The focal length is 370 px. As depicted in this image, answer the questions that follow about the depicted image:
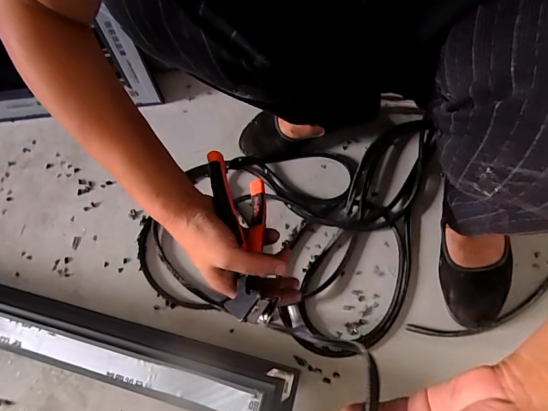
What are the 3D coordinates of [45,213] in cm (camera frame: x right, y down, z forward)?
(-38.6, 1.4, 62.7)

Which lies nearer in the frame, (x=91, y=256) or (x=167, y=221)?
(x=167, y=221)

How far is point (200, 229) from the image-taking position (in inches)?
12.97

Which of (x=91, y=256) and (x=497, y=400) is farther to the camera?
(x=91, y=256)

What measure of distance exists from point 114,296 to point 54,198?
0.218 m

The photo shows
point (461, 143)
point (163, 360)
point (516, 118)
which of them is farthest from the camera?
point (163, 360)

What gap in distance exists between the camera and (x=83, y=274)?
584mm

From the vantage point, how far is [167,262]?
575 millimetres

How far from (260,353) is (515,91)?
0.452m

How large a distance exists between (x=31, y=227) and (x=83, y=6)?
439mm

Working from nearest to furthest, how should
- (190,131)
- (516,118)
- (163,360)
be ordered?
(516,118)
(163,360)
(190,131)

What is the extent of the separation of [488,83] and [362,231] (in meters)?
0.401

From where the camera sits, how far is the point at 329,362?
50.6 cm

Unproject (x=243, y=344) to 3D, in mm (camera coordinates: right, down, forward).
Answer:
(-43, 197, 523)

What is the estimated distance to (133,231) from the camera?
0.605m

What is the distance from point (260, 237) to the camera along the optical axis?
15.44 inches

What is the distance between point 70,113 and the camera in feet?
1.088

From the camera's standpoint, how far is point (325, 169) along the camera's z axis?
62.5cm

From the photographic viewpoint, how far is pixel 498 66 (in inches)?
7.08

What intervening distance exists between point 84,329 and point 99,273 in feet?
0.437

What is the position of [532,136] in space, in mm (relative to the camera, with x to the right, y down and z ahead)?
(120, -32, 171)

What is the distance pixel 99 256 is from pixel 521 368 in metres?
0.569

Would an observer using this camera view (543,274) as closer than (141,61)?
Yes
